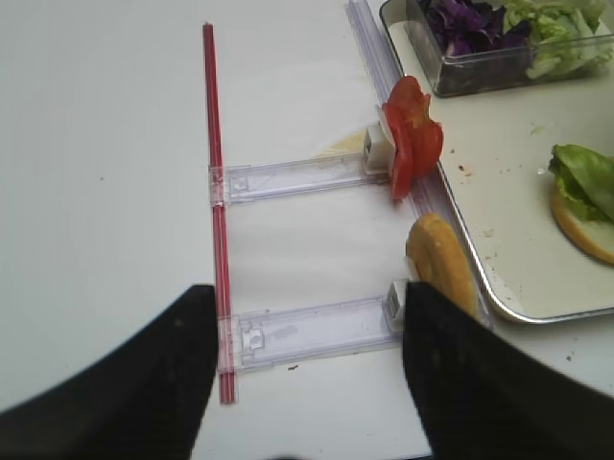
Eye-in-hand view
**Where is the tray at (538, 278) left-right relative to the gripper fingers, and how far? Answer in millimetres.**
right by 152 millimetres

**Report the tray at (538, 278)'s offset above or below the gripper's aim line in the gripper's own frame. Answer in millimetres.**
down by 86 millimetres

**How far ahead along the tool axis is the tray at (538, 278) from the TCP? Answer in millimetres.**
169 millimetres

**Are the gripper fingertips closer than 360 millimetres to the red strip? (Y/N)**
Y

